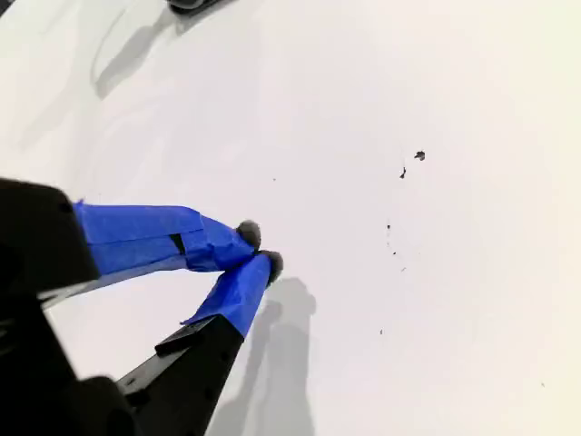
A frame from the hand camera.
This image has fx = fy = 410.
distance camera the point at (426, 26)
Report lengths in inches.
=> ~6.7in
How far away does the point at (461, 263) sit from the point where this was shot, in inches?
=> ~5.1in
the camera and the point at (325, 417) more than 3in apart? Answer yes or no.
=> yes
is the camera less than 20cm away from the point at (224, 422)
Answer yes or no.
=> yes
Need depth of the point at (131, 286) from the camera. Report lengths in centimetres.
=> ~20.0cm
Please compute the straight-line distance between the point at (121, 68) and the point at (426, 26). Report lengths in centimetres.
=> ~23.0cm
